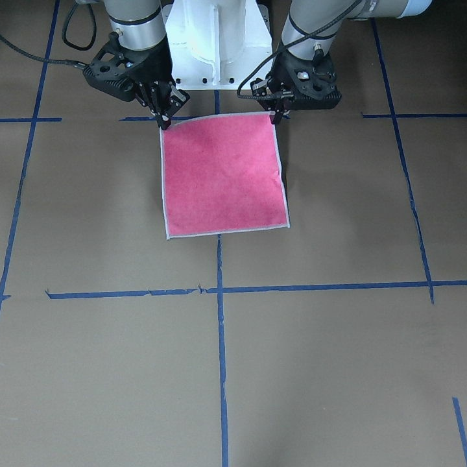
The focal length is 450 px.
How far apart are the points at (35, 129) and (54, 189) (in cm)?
15.9
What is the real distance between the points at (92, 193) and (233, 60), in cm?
44.7
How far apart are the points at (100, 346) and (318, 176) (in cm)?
54.2
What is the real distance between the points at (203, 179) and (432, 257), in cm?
48.0
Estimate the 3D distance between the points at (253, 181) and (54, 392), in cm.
52.8
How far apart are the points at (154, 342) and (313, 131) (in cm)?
55.5
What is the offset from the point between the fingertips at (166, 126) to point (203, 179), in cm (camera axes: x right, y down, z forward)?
6.0, 8.9, 8.0
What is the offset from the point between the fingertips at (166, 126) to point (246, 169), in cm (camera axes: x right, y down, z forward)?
14.8, 6.7, 8.6
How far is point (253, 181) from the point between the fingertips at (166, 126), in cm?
20.5
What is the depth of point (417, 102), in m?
1.041
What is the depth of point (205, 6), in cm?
91.5
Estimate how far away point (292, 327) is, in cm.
80.8
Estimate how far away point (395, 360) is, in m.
0.795
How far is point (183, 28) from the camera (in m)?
1.013
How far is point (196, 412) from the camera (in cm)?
74.8
